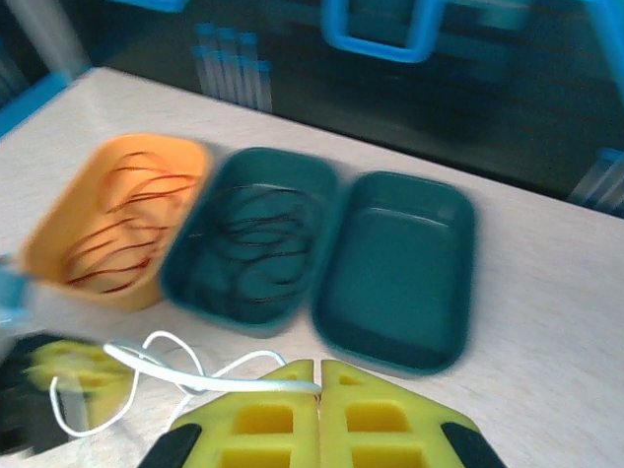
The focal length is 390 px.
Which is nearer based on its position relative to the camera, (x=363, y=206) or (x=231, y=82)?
(x=363, y=206)

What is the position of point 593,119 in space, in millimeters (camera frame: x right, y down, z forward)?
(338, -137, 457)

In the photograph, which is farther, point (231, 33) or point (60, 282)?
point (231, 33)

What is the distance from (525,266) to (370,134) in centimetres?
29.6

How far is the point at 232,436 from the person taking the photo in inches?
2.36

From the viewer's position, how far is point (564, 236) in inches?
20.15

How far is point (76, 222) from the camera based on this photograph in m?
0.500

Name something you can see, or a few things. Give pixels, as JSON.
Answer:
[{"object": "red cable", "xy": [120, 220]}, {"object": "black cable", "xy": [255, 245]}]

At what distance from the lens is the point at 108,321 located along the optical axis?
17.73 inches

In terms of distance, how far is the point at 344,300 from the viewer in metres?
0.459

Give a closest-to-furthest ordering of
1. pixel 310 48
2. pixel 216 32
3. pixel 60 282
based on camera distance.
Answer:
1. pixel 60 282
2. pixel 310 48
3. pixel 216 32

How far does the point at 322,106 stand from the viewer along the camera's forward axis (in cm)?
60.9

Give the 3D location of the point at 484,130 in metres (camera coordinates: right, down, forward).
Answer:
(0.236, -0.142, 0.526)

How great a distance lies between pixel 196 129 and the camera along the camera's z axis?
643 mm

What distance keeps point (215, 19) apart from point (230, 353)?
47.4 centimetres

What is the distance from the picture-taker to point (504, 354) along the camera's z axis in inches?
16.63

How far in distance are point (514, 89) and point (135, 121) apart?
1.900 ft

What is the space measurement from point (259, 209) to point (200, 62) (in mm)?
293
